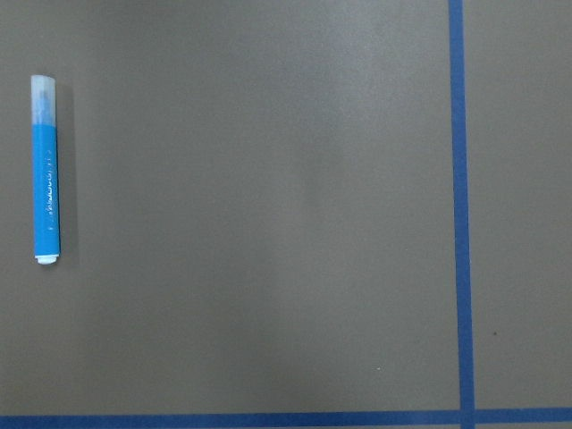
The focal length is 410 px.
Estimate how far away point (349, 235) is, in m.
0.295
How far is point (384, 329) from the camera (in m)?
0.292
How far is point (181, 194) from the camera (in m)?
0.299
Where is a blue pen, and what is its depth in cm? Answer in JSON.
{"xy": [45, 147], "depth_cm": 29.2}
